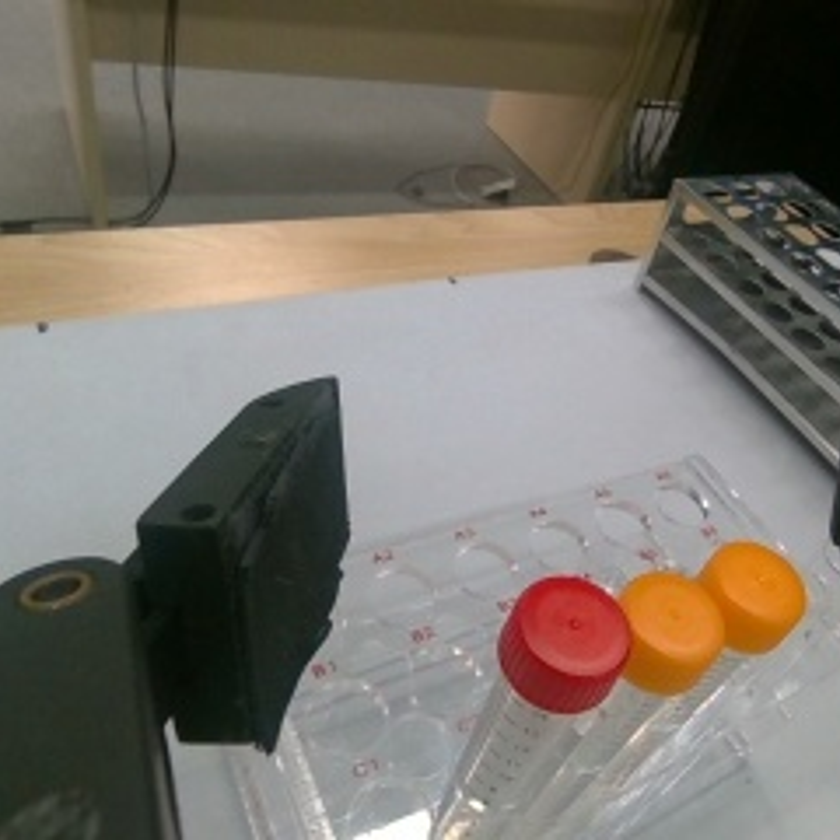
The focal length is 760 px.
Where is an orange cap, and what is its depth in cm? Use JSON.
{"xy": [747, 579], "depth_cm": 15.1}
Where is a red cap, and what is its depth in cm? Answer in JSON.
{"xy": [561, 638], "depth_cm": 12.3}
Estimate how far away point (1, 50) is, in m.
1.965
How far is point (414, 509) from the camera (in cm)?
30.0
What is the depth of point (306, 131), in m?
2.110
